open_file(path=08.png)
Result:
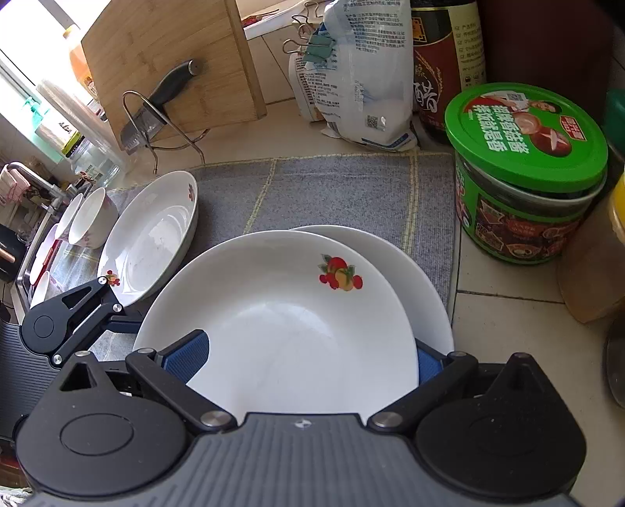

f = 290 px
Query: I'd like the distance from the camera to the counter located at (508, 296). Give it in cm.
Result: 14.9 cm.
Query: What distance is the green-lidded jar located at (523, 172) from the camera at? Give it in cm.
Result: 9.6 cm.
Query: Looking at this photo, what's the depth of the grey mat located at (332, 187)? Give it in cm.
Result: 24.5 cm.
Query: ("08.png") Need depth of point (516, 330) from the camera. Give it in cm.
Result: 13.8 cm.
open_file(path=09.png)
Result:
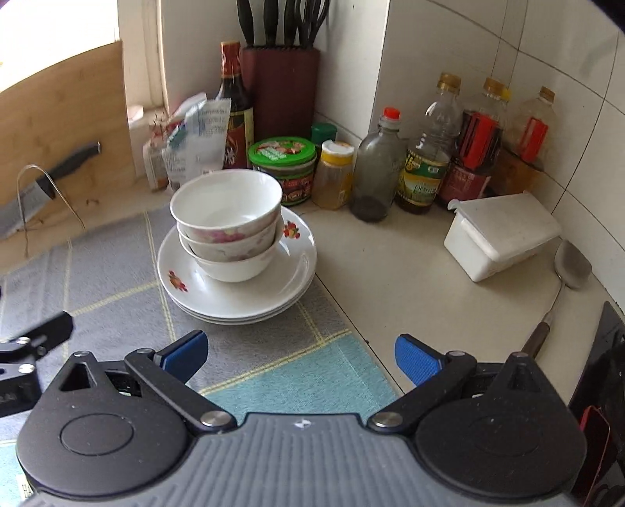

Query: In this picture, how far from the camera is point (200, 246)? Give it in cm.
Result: 25.6 cm.
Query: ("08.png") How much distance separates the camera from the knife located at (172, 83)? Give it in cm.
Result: 24.4 cm.
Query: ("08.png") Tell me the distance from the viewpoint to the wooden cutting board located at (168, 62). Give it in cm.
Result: 24.9 cm.
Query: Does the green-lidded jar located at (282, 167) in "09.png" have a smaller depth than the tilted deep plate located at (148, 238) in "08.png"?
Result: No.
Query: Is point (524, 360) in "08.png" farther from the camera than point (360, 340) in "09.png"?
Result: No.
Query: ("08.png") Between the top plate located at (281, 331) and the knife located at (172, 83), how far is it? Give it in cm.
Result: 28.0 cm.
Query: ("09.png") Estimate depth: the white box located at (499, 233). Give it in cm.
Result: 33.1 cm.
